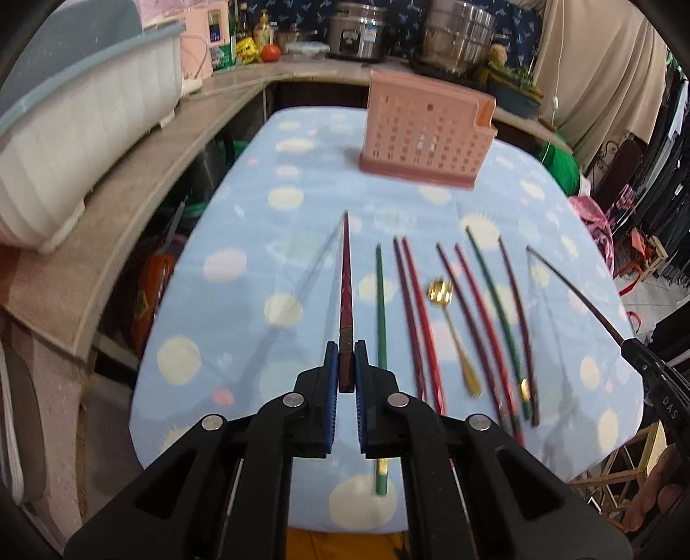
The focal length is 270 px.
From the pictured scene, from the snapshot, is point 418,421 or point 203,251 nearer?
point 418,421

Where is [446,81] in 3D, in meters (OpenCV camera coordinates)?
(0.373, -0.738, 0.730)

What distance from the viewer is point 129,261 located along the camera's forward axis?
0.463 metres

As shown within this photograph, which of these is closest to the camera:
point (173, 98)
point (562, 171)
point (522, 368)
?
point (522, 368)

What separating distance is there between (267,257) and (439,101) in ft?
0.918

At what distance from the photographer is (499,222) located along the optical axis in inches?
13.13

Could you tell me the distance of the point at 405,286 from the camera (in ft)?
0.856

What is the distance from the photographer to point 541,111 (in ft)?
2.572

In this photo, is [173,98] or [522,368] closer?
[522,368]

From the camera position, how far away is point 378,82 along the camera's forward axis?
0.254 meters

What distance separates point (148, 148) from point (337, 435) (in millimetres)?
435

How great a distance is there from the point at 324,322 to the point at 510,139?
1.047 meters

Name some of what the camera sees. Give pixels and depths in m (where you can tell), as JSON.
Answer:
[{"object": "pink perforated utensil holder", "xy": [425, 129], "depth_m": 0.298}, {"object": "dark red chopstick", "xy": [346, 275]}, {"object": "brown chopstick", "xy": [574, 292], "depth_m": 0.277}, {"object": "blue dotted tablecloth", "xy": [241, 302], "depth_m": 0.237}, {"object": "white dish rack", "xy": [81, 129]}, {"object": "gold spoon", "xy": [452, 331], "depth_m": 0.238}]

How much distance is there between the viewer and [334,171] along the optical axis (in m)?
0.362

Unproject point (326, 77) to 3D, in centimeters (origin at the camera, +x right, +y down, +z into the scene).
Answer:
(-5.6, -57.5, 59.3)

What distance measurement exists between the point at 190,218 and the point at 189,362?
17.51 inches

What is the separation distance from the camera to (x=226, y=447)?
56 millimetres

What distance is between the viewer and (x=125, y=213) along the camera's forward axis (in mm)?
200
